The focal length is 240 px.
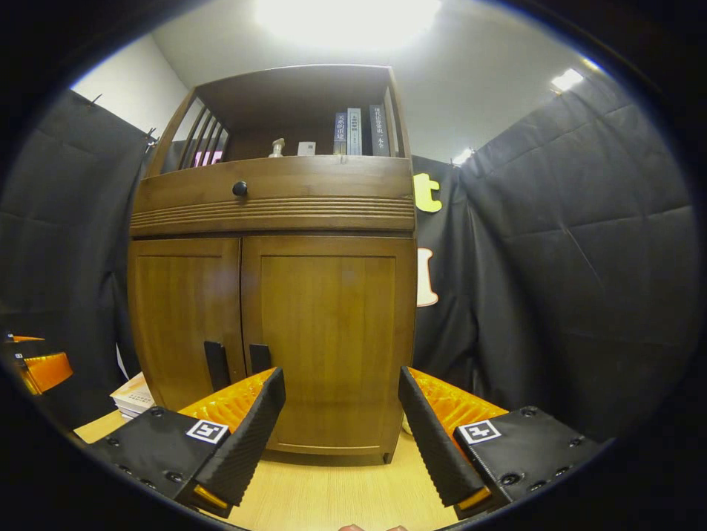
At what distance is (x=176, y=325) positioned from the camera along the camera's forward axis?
323 millimetres

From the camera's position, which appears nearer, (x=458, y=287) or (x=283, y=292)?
(x=283, y=292)

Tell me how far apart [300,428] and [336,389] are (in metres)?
0.133

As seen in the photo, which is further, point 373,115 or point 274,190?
point 373,115

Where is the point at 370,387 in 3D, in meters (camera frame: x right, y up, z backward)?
(0.030, -0.226, -0.343)

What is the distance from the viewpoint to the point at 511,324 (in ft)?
2.578

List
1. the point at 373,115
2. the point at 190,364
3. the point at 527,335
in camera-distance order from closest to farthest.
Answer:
the point at 190,364 → the point at 373,115 → the point at 527,335

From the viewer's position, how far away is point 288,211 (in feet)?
1.116

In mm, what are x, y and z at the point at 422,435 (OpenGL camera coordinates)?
(35, -92, -83)

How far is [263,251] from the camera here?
1.110ft

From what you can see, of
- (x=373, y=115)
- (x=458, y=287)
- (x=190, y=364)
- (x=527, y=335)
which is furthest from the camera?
(x=458, y=287)

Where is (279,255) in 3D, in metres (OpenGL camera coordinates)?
(-0.110, 0.017, -0.341)

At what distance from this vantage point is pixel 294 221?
1.115ft

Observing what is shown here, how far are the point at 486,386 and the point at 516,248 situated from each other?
2.252 feet

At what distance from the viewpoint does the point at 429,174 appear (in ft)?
4.110

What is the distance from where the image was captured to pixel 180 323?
32.4 centimetres

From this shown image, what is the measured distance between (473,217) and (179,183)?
1204 mm

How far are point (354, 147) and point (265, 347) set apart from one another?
492mm

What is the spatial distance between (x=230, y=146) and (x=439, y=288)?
120.7cm

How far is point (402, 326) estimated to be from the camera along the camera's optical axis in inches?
13.69

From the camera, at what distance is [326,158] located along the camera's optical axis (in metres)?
0.352

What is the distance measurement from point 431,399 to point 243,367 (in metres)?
0.336

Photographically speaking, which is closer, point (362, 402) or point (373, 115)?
point (362, 402)
